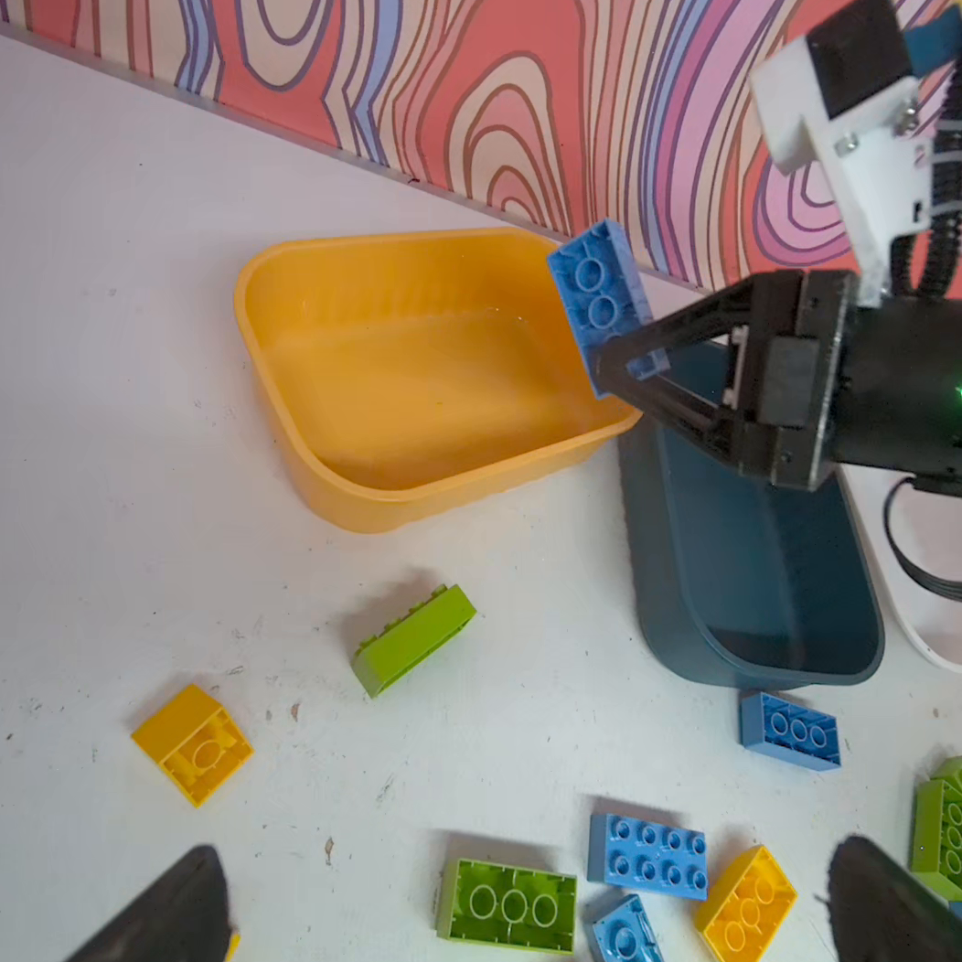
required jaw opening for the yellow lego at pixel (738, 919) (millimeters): 43
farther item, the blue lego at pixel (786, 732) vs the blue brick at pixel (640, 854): blue lego
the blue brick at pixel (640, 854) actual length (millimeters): 69
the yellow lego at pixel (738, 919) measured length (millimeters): 63
